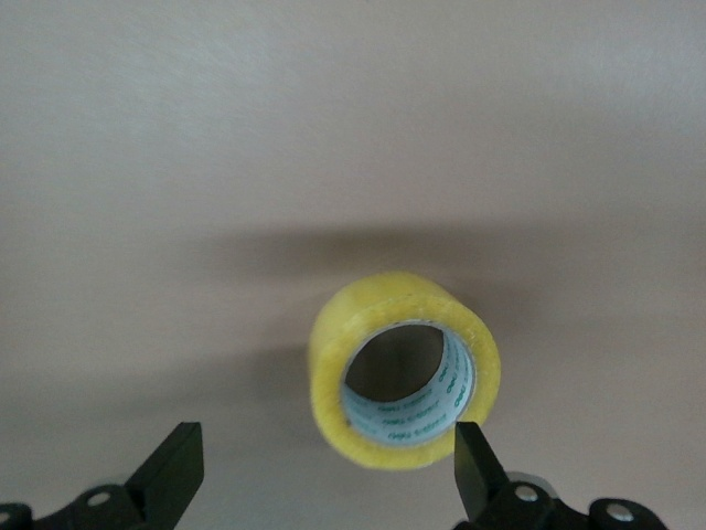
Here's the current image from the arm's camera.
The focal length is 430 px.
Verify: TCP axis passes within 3.1 centimeters of the tape seen at (405, 361).
[a] No
[b] Yes

a

Along the gripper's pointing direction, how far is the fingertip plane from the tape seen at (405, 361)?
[a] 13 centimeters
[b] 6 centimeters

a

